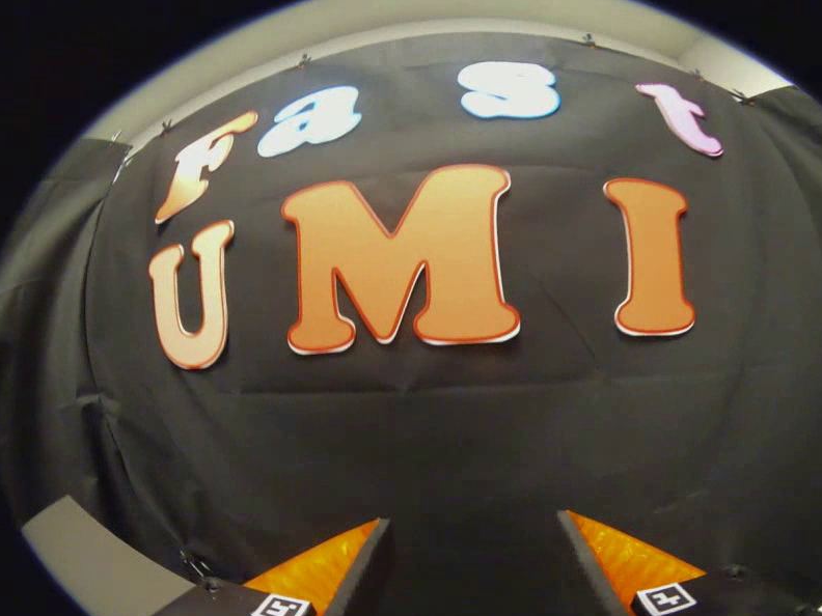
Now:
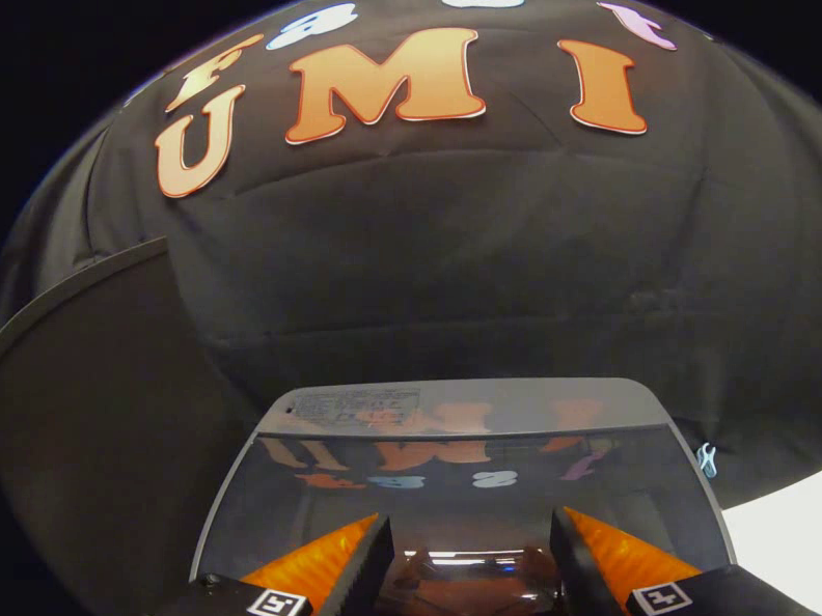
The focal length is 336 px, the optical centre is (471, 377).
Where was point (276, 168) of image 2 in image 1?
[282, 377]
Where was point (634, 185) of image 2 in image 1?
[674, 401]
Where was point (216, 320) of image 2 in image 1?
[234, 505]
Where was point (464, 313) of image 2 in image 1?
[489, 545]
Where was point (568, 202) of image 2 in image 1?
[603, 438]
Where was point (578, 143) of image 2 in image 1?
[618, 362]
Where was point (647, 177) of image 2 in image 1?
[688, 388]
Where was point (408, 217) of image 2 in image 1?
[432, 461]
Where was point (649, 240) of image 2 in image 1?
[681, 455]
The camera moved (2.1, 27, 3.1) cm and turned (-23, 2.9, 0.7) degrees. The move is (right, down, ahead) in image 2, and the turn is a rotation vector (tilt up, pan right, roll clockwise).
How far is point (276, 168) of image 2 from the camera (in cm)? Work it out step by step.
Match in image 1: (282, 377)
Lens distortion: too large to triangulate
Depth ≈ 43.5 cm
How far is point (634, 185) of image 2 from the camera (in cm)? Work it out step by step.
Match in image 1: (674, 401)
Lens distortion: too large to triangulate
Depth ≈ 49.5 cm
